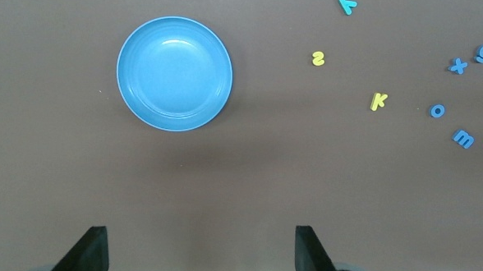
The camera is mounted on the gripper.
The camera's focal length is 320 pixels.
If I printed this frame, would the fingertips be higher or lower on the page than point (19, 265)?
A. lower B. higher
B

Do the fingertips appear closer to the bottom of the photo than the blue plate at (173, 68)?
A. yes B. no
A

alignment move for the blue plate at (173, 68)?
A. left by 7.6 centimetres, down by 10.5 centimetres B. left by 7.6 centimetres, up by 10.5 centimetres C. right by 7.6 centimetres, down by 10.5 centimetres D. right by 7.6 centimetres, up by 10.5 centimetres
B

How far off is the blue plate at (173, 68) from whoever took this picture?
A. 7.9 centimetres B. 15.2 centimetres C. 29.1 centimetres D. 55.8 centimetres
D

